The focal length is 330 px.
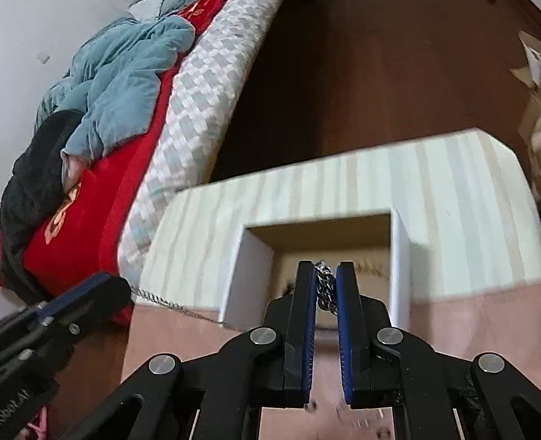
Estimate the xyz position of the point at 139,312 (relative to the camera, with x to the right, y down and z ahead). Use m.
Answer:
(-0.227, 0.159, 0.517)

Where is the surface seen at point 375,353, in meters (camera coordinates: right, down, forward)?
(0.025, 0.034, 0.074)

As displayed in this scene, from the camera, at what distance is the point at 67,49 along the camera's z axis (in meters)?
2.146

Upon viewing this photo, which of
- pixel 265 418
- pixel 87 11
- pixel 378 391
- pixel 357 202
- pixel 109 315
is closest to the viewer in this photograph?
pixel 378 391

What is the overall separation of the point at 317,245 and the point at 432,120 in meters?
0.790

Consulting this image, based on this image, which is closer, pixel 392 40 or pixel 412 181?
pixel 412 181

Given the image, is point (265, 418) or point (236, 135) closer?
point (265, 418)

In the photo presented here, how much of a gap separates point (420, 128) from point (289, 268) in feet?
2.548

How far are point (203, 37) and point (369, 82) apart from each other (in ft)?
2.135

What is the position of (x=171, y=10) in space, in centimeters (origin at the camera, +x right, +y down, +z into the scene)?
(-68.5, -127.8, 171.0)

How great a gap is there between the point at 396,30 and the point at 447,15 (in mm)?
264

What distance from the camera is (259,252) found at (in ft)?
1.307

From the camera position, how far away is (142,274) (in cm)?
55.9

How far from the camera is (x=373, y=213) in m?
0.301

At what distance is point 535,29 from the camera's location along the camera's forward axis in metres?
0.828

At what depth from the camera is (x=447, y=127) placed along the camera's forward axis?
0.883 m

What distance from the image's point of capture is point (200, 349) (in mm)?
417

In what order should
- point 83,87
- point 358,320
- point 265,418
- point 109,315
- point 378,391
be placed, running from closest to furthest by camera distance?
point 378,391, point 358,320, point 109,315, point 265,418, point 83,87

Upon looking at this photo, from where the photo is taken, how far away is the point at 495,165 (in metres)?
0.304

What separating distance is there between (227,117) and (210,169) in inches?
5.28

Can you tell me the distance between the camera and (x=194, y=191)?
58.9 centimetres

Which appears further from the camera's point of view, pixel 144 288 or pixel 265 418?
pixel 144 288

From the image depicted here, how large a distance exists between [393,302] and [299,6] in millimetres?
2236
